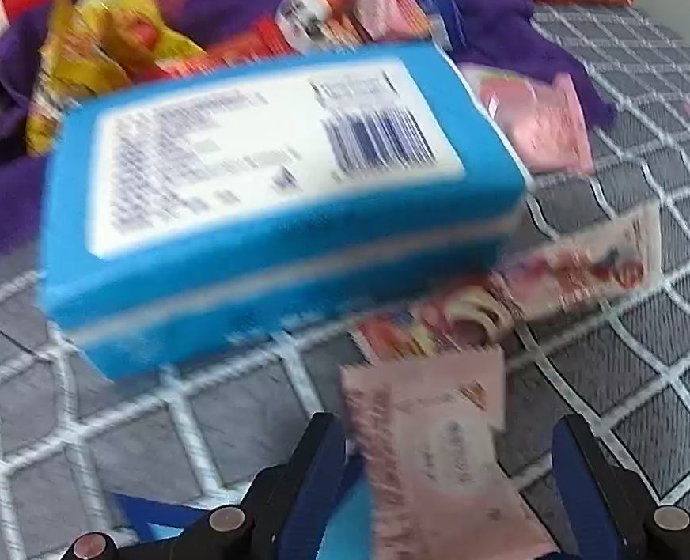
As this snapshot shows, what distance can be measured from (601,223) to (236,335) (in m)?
0.173

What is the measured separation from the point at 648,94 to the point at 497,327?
0.845 ft

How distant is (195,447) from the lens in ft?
0.485

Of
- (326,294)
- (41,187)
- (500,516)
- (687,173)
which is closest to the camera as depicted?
(500,516)

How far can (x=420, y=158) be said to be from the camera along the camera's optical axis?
5.67 inches

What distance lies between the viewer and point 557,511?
0.435 feet

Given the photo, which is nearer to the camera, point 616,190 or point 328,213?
point 328,213

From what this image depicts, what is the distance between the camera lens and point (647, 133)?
25.1cm

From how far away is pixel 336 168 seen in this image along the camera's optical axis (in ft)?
0.459

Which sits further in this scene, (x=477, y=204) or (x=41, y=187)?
(x=41, y=187)

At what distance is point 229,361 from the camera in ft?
0.531

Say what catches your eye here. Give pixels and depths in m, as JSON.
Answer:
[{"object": "pale pink snack packet", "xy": [448, 487], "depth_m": 0.131}, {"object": "blue box", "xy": [274, 194], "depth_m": 0.134}]

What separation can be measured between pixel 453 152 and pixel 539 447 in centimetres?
10.2

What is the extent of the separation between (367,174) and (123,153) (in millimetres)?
80

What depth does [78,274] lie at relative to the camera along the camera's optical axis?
12.0cm

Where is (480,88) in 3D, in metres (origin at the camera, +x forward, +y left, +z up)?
(0.203, -0.059, 0.088)

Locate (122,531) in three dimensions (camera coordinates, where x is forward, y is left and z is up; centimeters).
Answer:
(13.0, 7.7, -7.8)

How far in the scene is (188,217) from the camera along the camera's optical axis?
129 mm
